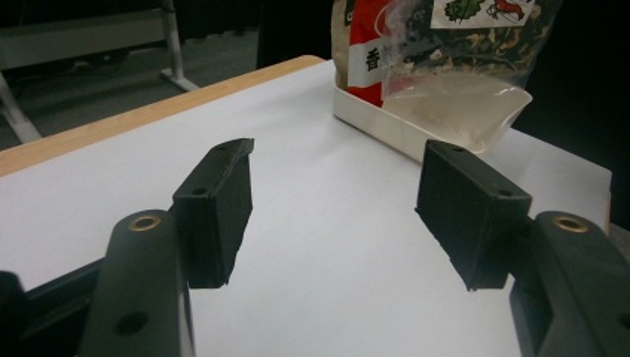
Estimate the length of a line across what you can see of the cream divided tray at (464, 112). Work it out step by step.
True span ≈ 20.5 cm
Edges: (352, 126), (518, 111)
Span in the image = √((518 − 352)² + (126 − 111)²) = 167 px
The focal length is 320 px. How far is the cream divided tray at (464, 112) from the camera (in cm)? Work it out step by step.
Depth = focal length × true span / span in the image = 320 × 20.5 / 167 = 39.3 cm
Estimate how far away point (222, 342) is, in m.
0.226
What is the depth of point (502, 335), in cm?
26.0
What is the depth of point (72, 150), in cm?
35.8
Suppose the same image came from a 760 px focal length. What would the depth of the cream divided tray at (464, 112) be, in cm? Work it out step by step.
Depth = focal length × true span / span in the image = 760 × 20.5 / 167 = 93.3 cm
